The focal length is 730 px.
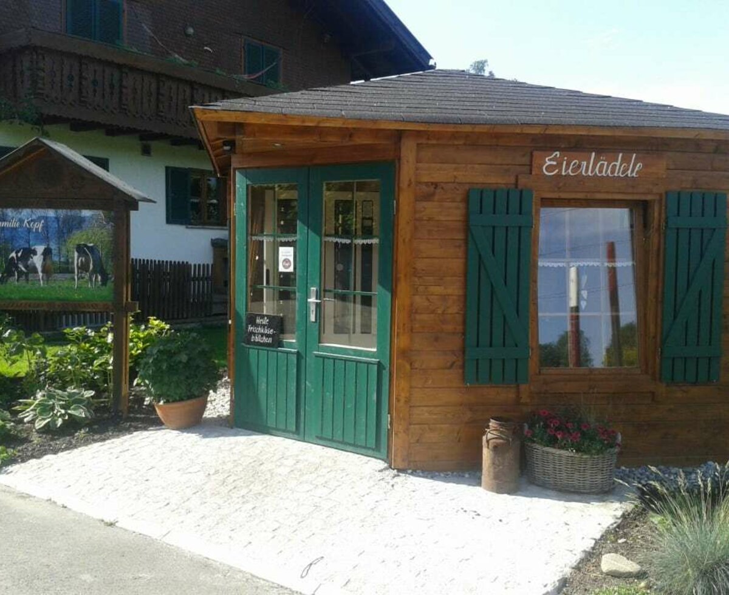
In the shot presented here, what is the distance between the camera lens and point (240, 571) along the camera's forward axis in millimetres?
4227

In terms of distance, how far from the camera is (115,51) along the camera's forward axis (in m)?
13.3

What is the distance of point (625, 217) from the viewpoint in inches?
243

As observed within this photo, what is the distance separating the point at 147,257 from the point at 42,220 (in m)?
7.90

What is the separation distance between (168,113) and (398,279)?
10.1m

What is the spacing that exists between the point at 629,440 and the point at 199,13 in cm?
1461

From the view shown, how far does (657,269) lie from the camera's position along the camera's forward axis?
602 centimetres

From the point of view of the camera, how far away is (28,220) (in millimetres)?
7539

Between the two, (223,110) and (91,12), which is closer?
(223,110)

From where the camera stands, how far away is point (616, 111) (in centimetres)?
623

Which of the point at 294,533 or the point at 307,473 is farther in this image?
the point at 307,473

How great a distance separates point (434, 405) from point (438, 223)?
4.78 feet

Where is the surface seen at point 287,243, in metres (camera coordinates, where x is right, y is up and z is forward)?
(-0.69, 0.49, 6.50)

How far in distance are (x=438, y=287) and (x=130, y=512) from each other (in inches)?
111

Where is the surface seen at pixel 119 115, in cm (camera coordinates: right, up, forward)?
(-451, 337, 1338)

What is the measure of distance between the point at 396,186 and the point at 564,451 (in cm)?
239

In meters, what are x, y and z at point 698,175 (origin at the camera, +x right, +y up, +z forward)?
(2.78, 1.02, 6.03)

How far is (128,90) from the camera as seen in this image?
13.6 metres

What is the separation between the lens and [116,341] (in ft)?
24.3

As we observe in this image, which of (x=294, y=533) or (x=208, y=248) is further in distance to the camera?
(x=208, y=248)

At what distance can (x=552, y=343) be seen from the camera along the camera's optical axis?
6094 millimetres

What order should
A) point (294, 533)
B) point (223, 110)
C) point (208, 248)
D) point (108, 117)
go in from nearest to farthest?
point (294, 533)
point (223, 110)
point (108, 117)
point (208, 248)

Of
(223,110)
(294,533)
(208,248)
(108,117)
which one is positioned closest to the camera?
(294,533)
